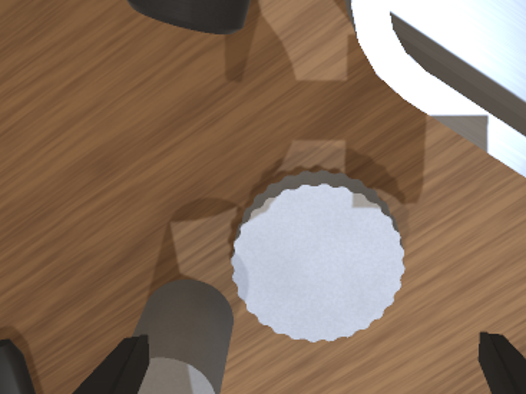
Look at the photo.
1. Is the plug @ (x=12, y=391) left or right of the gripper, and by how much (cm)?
Left by 9.3 centimeters
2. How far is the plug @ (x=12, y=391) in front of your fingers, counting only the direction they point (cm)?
6.3 centimeters
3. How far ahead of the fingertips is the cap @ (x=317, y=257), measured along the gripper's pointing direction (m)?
0.057 meters
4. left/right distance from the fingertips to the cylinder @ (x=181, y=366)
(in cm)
Left by 3.4 centimeters
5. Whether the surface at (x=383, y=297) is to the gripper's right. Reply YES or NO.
YES
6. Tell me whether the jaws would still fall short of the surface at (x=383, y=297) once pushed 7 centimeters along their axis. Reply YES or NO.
NO
